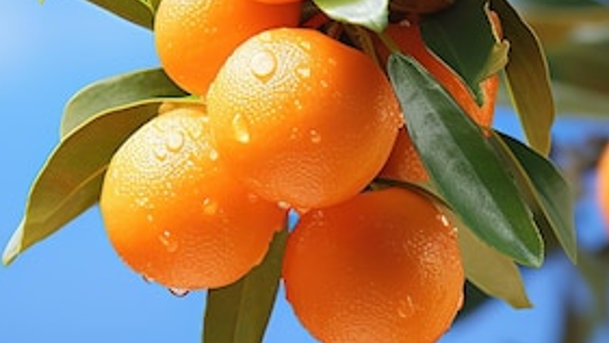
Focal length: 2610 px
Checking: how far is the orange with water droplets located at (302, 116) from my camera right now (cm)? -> Roughly 79.2 centimeters.
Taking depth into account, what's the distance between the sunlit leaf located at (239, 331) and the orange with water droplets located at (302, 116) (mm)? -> I get 156 millimeters.
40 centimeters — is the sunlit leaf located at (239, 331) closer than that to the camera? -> No
